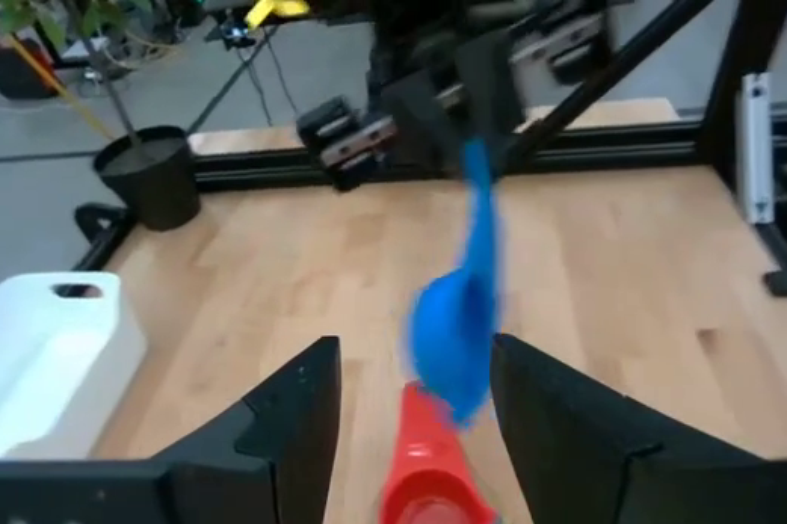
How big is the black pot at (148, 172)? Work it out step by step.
True size ≈ 10.3 cm
Edges: (139, 150), (165, 229)
Size in the image = √((165 − 139)² + (229 − 150)²) = 83 px
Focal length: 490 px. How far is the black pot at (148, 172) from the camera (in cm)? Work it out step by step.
Depth = focal length × true size / size in the image = 490 × 10.3 / 83 = 60.8 cm
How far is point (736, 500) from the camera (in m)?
0.04
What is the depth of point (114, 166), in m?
0.59
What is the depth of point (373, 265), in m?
0.54
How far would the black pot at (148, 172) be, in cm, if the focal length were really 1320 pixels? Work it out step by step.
Depth = focal length × true size / size in the image = 1320 × 10.3 / 83 = 163.8 cm
